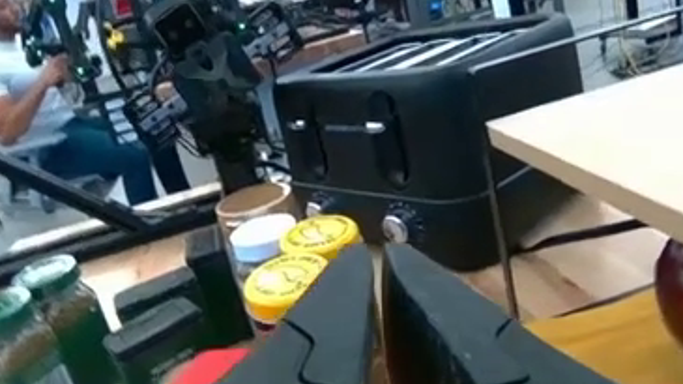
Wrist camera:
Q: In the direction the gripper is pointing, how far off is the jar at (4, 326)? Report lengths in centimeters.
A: About 22.9 centimeters.
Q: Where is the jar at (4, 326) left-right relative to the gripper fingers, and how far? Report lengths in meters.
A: For the jar at (4, 326): 0.210 meters to the left.
